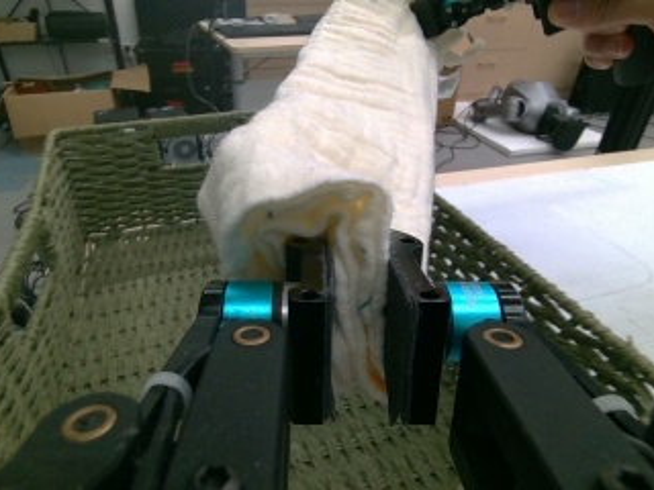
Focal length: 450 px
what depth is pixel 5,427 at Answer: 0.190 meters
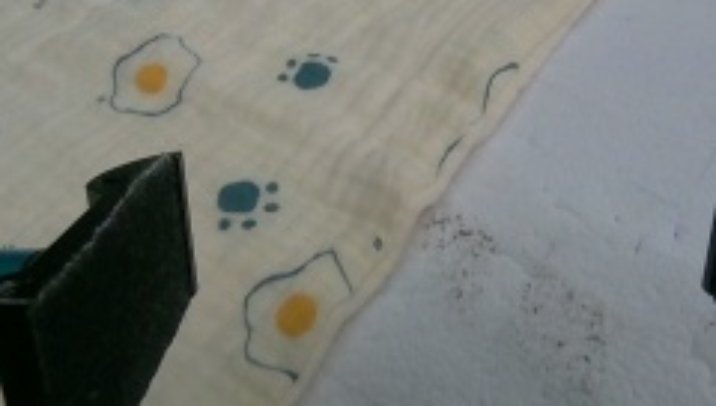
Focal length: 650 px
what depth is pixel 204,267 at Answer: 0.157 meters
